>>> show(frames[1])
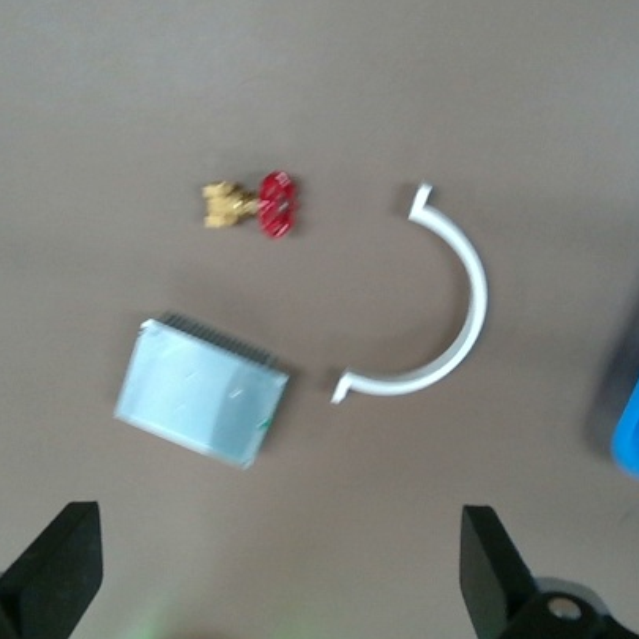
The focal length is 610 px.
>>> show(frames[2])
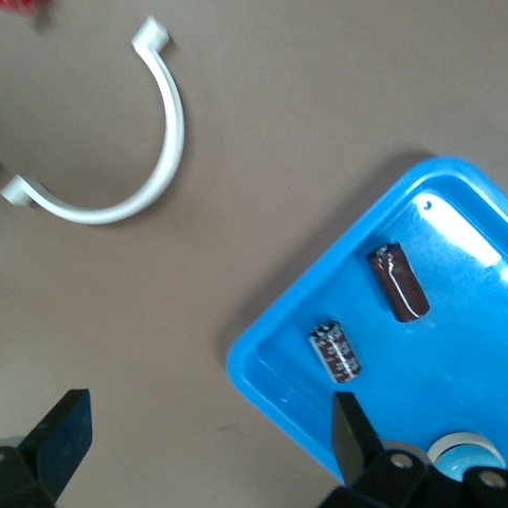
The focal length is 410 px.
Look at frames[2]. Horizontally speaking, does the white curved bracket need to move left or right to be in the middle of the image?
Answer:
right
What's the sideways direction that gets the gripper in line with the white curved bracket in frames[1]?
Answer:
right
